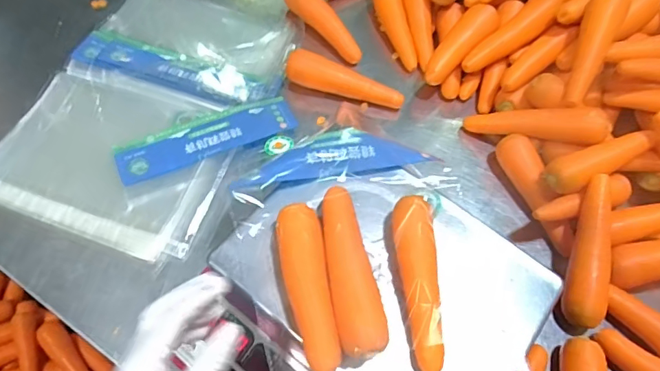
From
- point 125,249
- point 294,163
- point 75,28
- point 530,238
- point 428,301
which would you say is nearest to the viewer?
point 428,301

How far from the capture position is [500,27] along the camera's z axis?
709 mm

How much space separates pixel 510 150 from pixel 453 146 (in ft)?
0.270

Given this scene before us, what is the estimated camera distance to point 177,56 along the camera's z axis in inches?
28.18

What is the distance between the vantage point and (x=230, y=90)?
68.4 centimetres

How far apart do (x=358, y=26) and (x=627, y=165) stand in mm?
462

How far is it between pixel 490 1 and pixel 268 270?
0.542 metres

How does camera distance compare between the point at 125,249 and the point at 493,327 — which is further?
the point at 125,249

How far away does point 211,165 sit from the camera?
624 millimetres

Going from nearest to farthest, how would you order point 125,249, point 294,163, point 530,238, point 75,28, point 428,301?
1. point 428,301
2. point 294,163
3. point 125,249
4. point 530,238
5. point 75,28

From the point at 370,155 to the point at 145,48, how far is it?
16.59 inches

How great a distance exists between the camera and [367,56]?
766 mm

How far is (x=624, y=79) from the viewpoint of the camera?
68.1cm

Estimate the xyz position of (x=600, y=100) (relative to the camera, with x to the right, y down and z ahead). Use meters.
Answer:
(0.408, -0.128, 0.705)

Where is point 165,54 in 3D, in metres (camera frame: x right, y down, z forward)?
(-0.252, -0.201, 0.715)

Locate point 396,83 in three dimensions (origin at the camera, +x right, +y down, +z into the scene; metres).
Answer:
(0.105, -0.162, 0.741)

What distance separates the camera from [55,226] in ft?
1.869

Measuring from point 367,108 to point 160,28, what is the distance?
1.164 feet

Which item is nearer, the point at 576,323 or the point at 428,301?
the point at 428,301

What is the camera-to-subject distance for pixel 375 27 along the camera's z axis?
0.800 meters

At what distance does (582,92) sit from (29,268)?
0.729 m

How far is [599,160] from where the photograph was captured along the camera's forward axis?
586 millimetres

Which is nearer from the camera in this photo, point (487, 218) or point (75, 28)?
point (487, 218)
